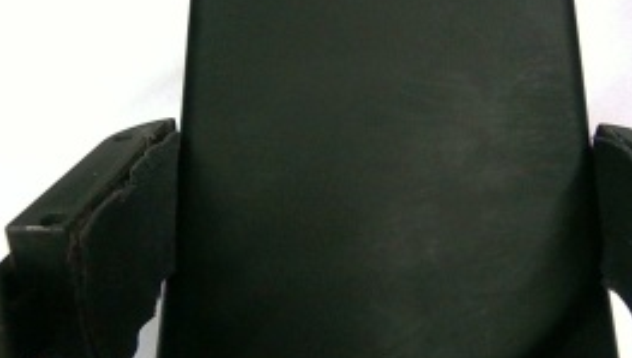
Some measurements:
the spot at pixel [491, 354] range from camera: 0.08 metres.
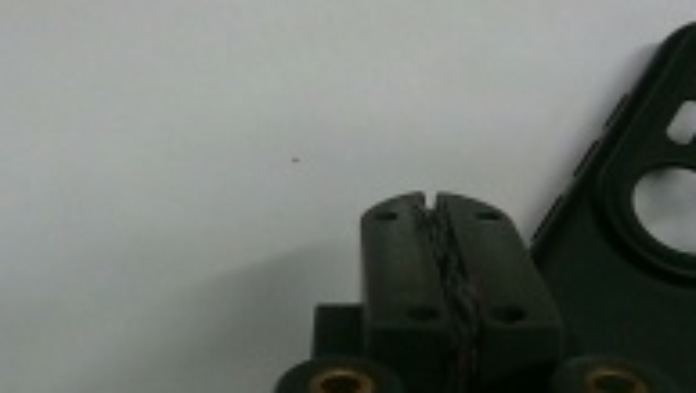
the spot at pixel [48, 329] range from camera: 0.12 metres.
